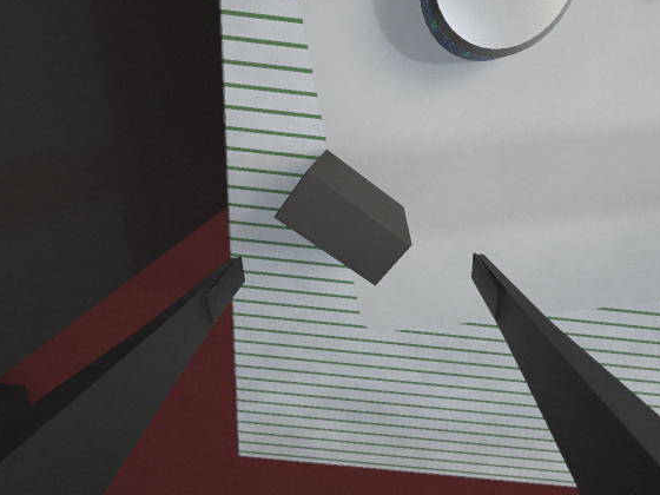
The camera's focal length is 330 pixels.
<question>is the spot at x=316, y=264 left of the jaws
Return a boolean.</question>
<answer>true</answer>
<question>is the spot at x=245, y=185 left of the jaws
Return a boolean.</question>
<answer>true</answer>
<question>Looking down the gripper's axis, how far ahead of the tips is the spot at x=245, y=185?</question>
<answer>11.1 cm</answer>
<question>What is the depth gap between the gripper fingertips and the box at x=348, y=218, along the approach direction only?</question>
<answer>3.9 cm</answer>
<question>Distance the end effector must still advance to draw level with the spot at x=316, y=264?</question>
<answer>11.3 cm</answer>
